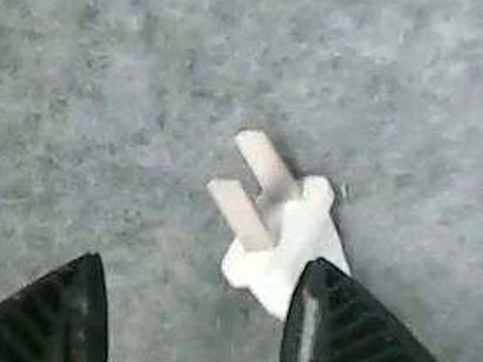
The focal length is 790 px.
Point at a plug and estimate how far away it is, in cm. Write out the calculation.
Pixel: (287, 236)
Endpoints: (233, 231), (331, 212)
Size in pixels = √((331 − 233)² + (231 − 212)²) = 100 px
True size ≈ 1.9 cm
Distance = focal length × true size ÷ size in pixels = 790 × 1.9 ÷ 100 = 15.0 cm
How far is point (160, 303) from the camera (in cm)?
16.7
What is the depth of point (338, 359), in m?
0.103
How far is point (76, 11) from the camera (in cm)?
14.6
